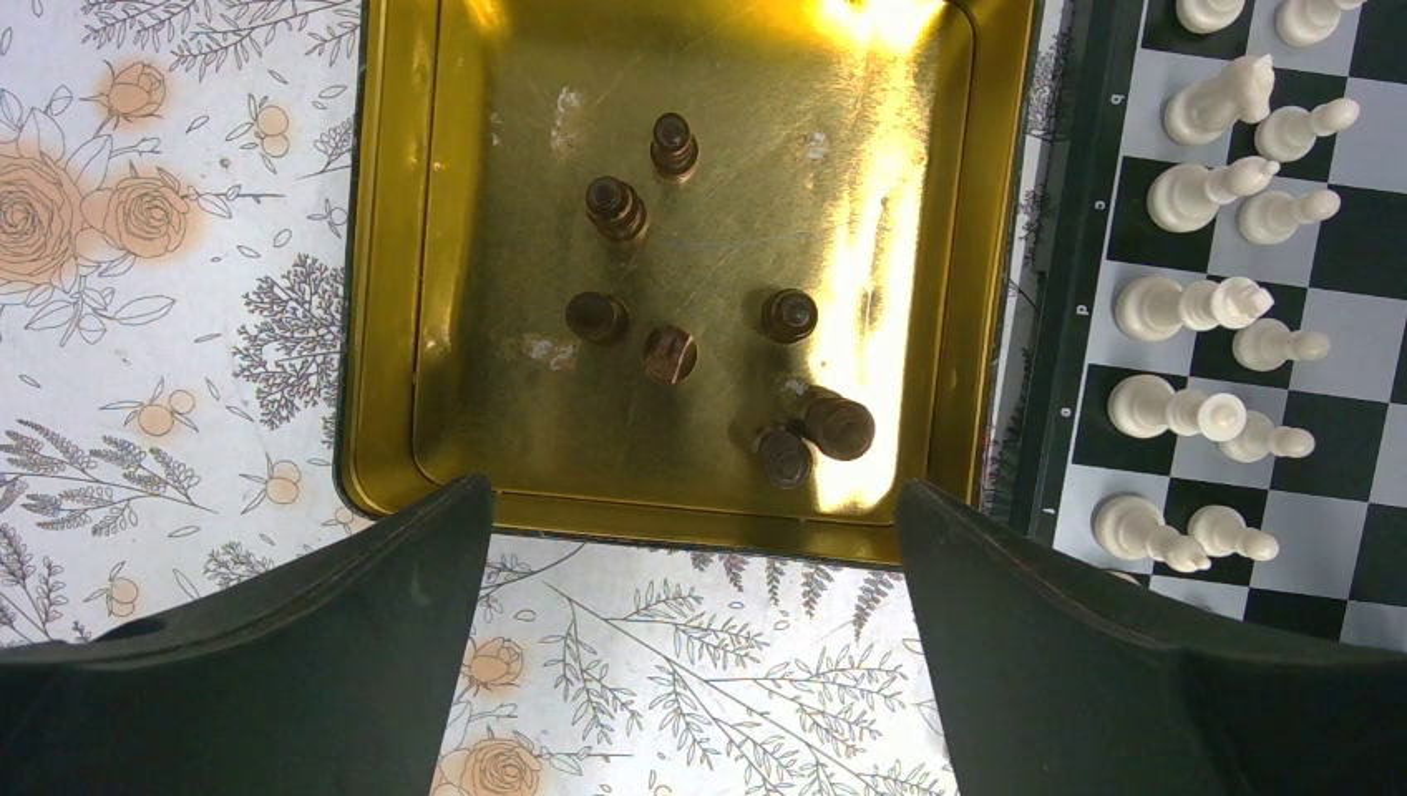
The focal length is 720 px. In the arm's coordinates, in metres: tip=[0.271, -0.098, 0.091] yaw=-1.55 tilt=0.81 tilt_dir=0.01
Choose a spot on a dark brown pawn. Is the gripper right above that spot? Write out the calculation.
Dark brown pawn: at (613, 199)
Where the gripper would land: (696, 449)
Offset right in the picture ~ -0.023 m
Offset up in the picture ~ 0.071 m
Picture right, in the arm's axes = (cos(yaw), sin(yaw)) = (cos(-1.55), sin(-1.55)) = (0.021, -1.000)
Picture up, in the arm's axes = (-sin(yaw), cos(yaw)) = (1.000, 0.021)
Move = offset right * picture right + offset up * picture up = -0.023 * (0.021, -1.000) + 0.071 * (1.000, 0.021) = (0.071, 0.024) m
New position = tip + move = (0.271, -0.098) + (0.071, 0.024) = (0.342, -0.074) m
Distance to move = sqrt(0.071**2 + 0.024**2) = 0.075 m
Lined up (within 0.02 m)? 0.075 >= 0.02, so no
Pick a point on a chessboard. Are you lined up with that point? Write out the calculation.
Chessboard: at (1326, 498)
Where the gripper would land: (696, 449)
Offset right in the picture ~ 0.197 m
Offset up in the picture ~ -0.013 m
Picture right, in the arm's axes = (cos(yaw), sin(yaw)) = (cos(-1.55), sin(-1.55)) = (0.021, -1.000)
Picture up, in the arm's axes = (-sin(yaw), cos(yaw)) = (1.000, 0.021)
Move = offset right * picture right + offset up * picture up = 0.197 * (0.021, -1.000) + (-0.013) * (1.000, 0.021) = (-0.009, -0.197) m
New position = tip + move = (0.271, -0.098) + (-0.009, -0.197) = (0.262, -0.295) m
Distance to move = sqrt((-0.009)**2 + (-0.197)**2) = 0.197 m
Lined up (within 0.02 m)? 0.197 >= 0.02, so no
